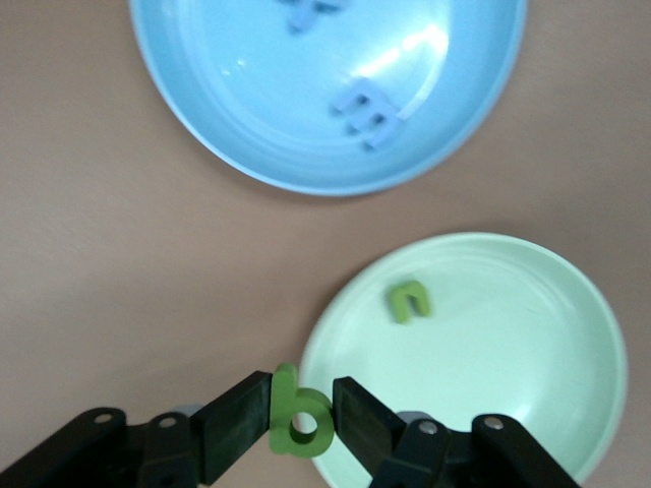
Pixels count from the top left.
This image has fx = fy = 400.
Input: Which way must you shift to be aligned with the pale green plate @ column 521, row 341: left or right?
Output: Right
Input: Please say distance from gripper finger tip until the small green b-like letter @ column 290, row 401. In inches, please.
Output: Around 1.0in
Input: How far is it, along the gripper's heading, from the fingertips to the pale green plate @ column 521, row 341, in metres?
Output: Around 0.093m
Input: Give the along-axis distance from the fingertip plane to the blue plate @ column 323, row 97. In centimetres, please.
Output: Around 7.6cm
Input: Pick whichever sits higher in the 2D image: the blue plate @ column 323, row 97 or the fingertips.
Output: The blue plate @ column 323, row 97
